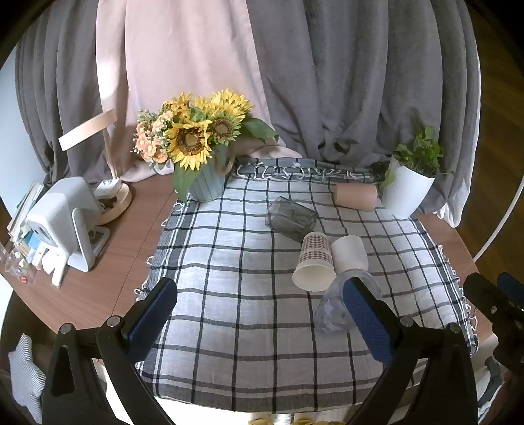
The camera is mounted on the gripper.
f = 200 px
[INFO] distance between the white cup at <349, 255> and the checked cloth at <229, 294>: 21.6 cm
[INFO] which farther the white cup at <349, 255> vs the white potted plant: the white potted plant
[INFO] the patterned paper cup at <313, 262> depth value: 29.8 cm
